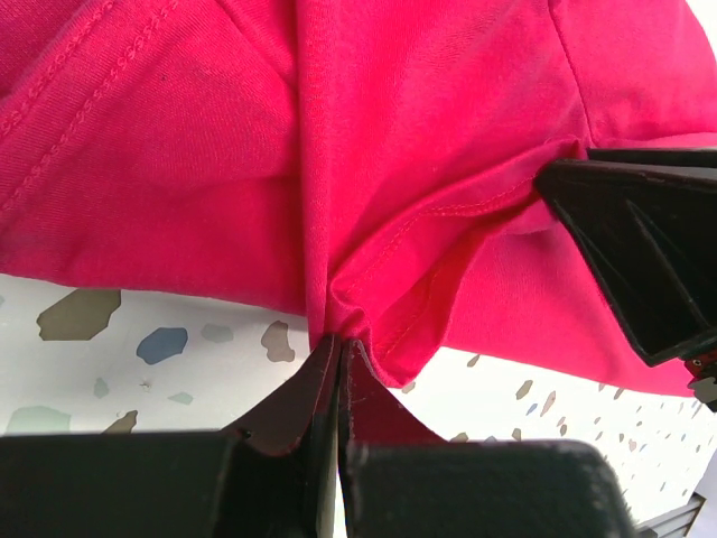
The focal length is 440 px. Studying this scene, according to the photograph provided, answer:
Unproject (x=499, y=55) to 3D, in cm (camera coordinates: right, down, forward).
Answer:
(4.7, -7.7, 15.4)

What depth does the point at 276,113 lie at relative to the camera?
0.377 ft

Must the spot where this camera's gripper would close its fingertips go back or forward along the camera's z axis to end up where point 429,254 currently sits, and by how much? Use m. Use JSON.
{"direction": "forward", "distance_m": 0.027}

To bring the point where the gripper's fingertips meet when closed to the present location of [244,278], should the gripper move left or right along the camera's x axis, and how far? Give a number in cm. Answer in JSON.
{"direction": "left", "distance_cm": 3.0}

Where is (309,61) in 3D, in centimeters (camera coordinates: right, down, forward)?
(-1.5, -5.5, 11.3)

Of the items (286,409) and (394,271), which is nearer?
(286,409)

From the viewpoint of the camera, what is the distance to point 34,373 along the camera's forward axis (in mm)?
123

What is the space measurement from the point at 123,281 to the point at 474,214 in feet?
0.400

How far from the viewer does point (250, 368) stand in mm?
162

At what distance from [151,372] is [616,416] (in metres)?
0.387

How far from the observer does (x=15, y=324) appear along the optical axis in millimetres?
117

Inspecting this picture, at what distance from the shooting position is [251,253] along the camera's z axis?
0.136m

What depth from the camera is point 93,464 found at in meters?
0.032

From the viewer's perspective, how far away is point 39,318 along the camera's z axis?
0.120m

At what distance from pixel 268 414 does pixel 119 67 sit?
7.9cm

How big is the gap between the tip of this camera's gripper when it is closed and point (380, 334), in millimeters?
29

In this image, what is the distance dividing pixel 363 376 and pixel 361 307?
49 mm

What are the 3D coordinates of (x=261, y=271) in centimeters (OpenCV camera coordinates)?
(-3.3, 0.0, 13.9)

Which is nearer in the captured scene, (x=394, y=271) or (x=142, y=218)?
(x=142, y=218)

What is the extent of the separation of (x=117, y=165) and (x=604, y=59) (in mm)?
192

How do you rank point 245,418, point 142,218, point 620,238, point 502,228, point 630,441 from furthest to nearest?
1. point 630,441
2. point 502,228
3. point 620,238
4. point 142,218
5. point 245,418

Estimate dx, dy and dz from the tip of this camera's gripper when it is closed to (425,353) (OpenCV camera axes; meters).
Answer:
(0.032, 0.008, 0.029)

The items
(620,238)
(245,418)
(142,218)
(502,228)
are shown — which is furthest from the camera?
(502,228)

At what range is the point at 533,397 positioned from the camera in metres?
0.286

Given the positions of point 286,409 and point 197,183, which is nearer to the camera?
point 286,409

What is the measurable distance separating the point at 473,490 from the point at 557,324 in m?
0.245

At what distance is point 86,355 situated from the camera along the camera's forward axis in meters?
0.129
